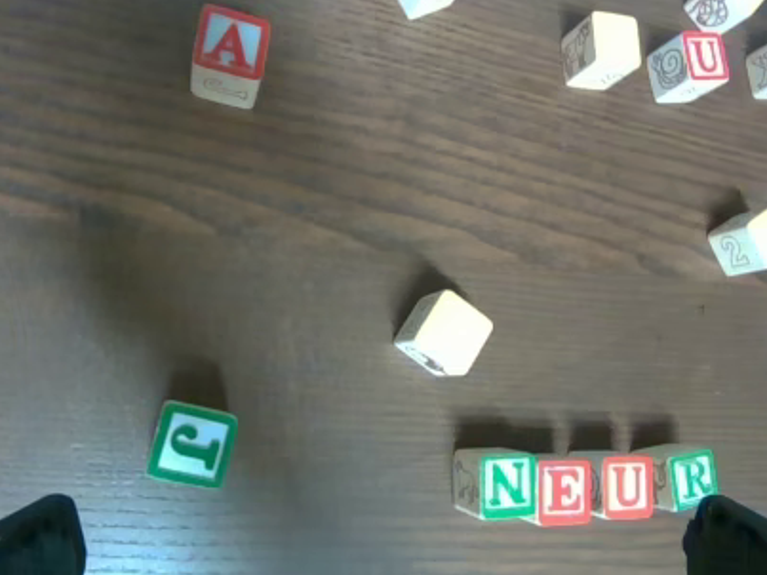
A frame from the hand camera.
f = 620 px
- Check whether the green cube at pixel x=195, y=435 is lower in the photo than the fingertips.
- No.
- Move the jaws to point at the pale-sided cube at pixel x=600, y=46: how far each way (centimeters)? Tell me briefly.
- 12.0 cm right and 5.5 cm up should do it.
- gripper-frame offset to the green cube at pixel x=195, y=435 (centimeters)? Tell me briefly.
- You'd move 7.4 cm left, 8.1 cm down and 13.0 cm forward.
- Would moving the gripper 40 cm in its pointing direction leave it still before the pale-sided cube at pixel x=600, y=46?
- no
